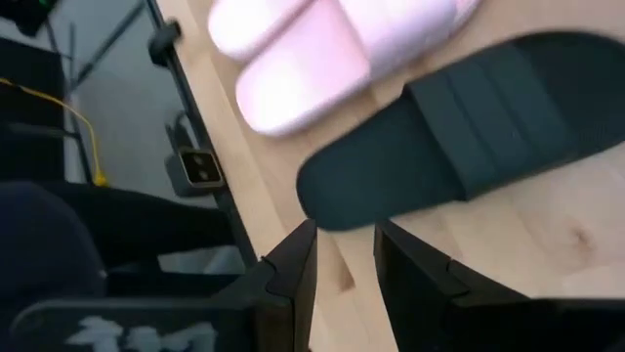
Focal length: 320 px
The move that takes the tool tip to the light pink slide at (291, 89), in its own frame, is 3.1 cm to the left, 3.0 cm up and 19.6 cm forward.
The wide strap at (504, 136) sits 13.2 cm from the gripper's fingertips.
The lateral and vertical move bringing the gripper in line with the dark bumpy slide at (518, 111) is 10.8 cm to the right and 2.8 cm up.
